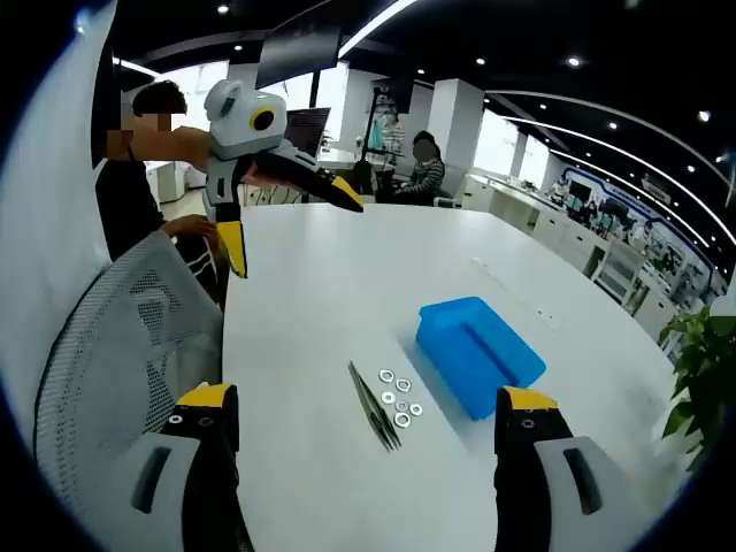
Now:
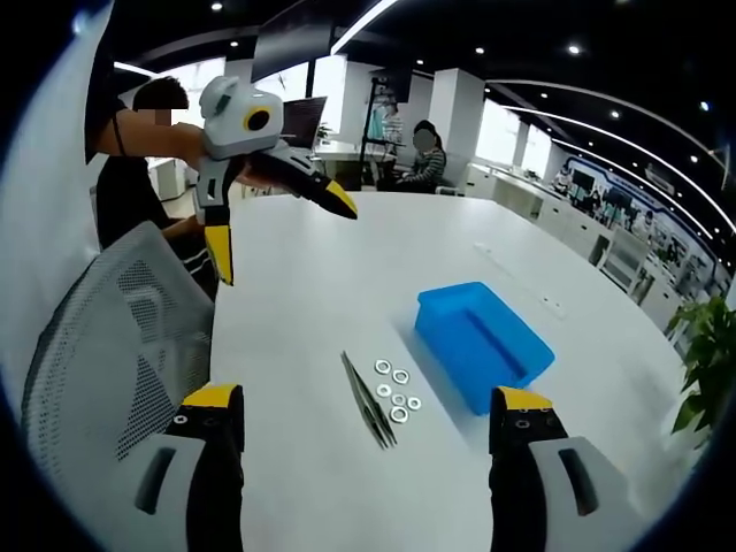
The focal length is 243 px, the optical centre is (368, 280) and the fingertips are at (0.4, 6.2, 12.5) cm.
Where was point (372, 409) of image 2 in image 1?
[378, 415]
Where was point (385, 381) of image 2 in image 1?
[389, 389]
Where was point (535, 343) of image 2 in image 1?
[528, 355]
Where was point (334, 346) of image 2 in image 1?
[339, 357]
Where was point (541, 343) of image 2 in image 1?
[533, 355]
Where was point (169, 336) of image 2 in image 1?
[174, 337]
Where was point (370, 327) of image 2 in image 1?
[374, 338]
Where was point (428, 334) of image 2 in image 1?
[429, 346]
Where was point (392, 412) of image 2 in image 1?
[396, 417]
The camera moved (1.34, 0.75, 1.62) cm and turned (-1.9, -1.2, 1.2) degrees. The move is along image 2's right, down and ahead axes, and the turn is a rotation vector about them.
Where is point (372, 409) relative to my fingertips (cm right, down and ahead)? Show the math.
Match in image 1: (378, 415)
Lens distortion: large, but it mostly cancels out here
Without the rotation = (378, 415) rotated by (1.9, 1.2, -1.2) degrees = (386, 405)
Disparity in x = 386 − 372 = 14 px
Pixels from centre = 386 − 368 = 18 px
Depth = (focal length × move right − pixels from centre × move ahead) / disparity = (243 × 1.34 − 18 × 1.62) / 14 = (325.62 − 29.16) / 14 = 296.46 / 14 = 21.2 cm
Right of the camera ≈ 0.4 cm
Down from the camera ≈ 12.5 cm
From the fingertips = (right, down, depth) − fingertips = (0.4, 12.5, 21.2) − (0.4, 6.2, 12.5) = (0.0, 6.3, 8.7) cm
Would closing now pinch that exact spot? no
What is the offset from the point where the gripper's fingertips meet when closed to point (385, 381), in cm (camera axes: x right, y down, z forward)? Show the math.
Match in image 1: (389, 389)
Lens distortion: small
Without the rotation = (389, 389) rotated by (1.9, 1.2, -1.2) degrees = (396, 379)
Disparity in x = 396 − 385 = 11 px
Pixels from centre = 396 − 368 = 28 px
Depth = (focal length × move right − pixels from centre × move ahead) / disparity = (243 × 1.34 − 28 × 1.62) / 11 = (325.62 − 45.36) / 11 = 280.26 / 11 = 25.5 cm
Right of the camera ≈ 1.9 cm
Down from the camera ≈ 11.2 cm
From the fingertips = (right, down, depth) − fingertips = (1.9, 11.2, 25.5) − (0.4, 6.2, 12.5) = (1.5, 5.0, 13.0) cm
Would closing now pinch that exact spot? no
